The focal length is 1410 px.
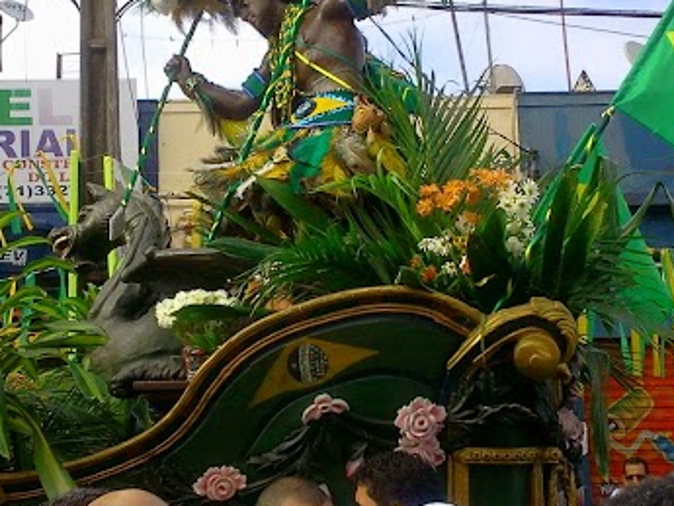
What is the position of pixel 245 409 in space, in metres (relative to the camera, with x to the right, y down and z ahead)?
(-0.39, 0.67, 6.06)

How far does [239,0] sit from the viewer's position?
8.03 metres

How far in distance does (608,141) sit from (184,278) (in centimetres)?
1028

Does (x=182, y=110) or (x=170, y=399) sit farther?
(x=182, y=110)

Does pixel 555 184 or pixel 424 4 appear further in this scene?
pixel 424 4

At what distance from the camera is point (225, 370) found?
603cm

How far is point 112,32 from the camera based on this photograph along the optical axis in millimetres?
10709

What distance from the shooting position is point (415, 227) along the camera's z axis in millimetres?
6428

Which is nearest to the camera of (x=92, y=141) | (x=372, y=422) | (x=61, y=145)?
(x=372, y=422)

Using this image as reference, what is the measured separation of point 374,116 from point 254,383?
172 cm

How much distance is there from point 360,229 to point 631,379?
1485mm

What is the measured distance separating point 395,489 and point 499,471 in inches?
65.8

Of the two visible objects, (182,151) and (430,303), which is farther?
(182,151)

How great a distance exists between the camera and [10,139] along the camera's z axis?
15830 millimetres

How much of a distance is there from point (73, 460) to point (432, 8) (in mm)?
4719

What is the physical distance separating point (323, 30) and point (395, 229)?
5.20 ft

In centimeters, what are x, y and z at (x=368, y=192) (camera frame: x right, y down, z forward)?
(15, -30, 692)

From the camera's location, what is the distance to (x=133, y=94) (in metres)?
16.6

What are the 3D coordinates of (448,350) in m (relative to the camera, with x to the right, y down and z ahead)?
(0.47, 0.41, 6.04)

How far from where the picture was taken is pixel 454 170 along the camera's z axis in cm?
678

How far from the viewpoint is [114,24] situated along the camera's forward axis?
10855 mm

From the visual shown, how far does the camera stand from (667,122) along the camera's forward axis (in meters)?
6.82

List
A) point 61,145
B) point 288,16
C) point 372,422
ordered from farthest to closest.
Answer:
point 61,145 → point 288,16 → point 372,422
